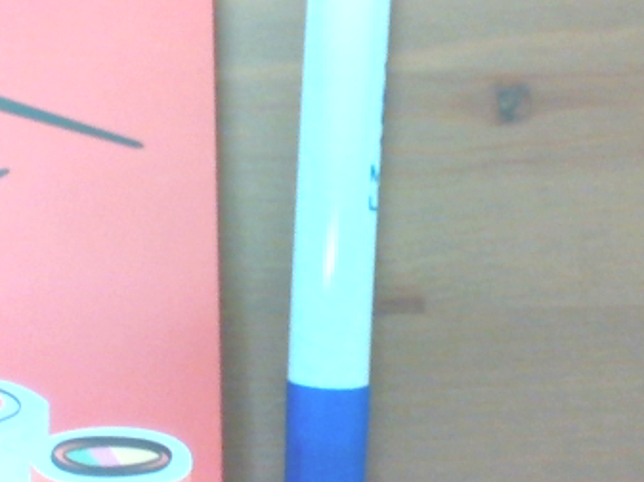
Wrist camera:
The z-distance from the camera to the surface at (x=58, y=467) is 20.3 cm.
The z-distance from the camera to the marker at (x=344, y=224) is 20.3 cm.
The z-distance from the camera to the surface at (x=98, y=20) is 20.2 cm.
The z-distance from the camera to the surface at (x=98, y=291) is 20.4 cm.
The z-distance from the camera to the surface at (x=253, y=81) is 21.3 cm.
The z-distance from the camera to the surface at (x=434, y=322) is 21.9 cm.
